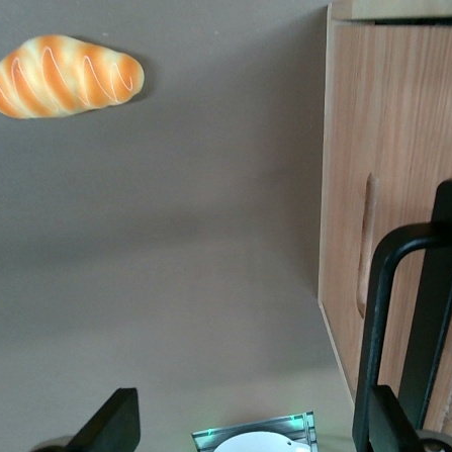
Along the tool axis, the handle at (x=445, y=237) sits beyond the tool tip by 1.5 centimeters.
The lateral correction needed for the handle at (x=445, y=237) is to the right.
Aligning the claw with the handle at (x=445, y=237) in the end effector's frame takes 8.3 centimeters right and 5.6 centimeters up.
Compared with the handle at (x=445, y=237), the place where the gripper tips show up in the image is lower.
